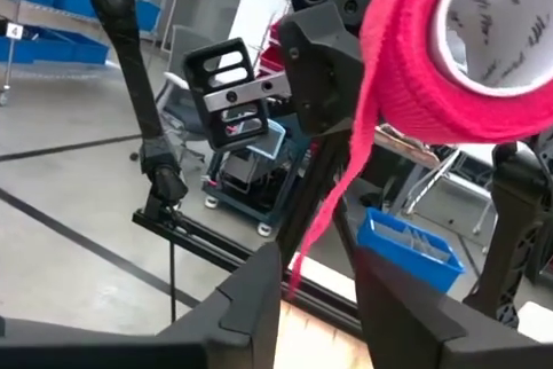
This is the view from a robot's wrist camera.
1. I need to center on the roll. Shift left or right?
Right
